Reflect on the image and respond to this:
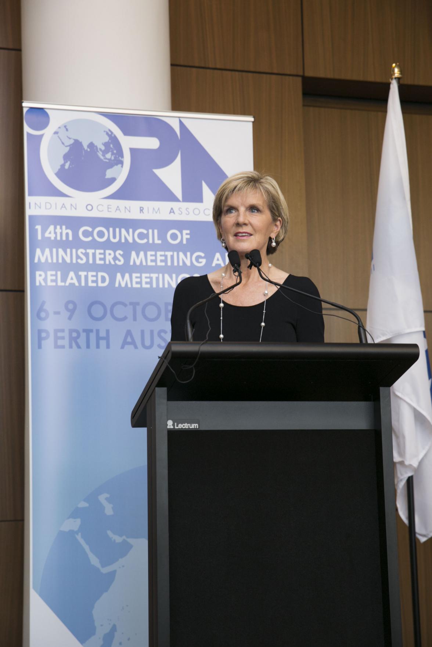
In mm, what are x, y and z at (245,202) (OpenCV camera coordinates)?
(96, -390, 2369)

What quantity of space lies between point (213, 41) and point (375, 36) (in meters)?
1.02

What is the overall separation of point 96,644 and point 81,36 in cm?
265

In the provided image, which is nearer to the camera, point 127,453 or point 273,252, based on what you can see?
point 273,252

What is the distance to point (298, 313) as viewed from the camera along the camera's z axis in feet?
7.34

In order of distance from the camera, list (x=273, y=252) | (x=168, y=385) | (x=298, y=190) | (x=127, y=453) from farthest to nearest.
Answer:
(x=298, y=190) → (x=127, y=453) → (x=273, y=252) → (x=168, y=385)

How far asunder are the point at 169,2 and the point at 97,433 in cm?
257

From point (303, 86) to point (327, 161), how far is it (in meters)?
0.48

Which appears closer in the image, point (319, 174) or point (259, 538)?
point (259, 538)

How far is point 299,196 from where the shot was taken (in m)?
4.20

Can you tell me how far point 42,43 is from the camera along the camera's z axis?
348cm

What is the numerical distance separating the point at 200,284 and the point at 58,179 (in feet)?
3.56

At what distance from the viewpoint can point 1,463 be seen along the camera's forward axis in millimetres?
3676

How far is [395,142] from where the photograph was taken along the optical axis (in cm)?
378

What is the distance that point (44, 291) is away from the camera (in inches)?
119

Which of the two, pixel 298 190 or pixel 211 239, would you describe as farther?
pixel 298 190

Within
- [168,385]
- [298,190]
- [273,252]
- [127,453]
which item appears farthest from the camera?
[298,190]

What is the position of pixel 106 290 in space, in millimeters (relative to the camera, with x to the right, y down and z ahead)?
(-460, -139, 3088)

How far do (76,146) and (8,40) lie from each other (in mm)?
1240

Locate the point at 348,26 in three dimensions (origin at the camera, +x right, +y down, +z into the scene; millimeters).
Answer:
(798, -1790, 4441)

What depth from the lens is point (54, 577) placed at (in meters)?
2.82

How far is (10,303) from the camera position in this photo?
12.5 ft

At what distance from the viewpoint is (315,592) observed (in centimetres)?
156
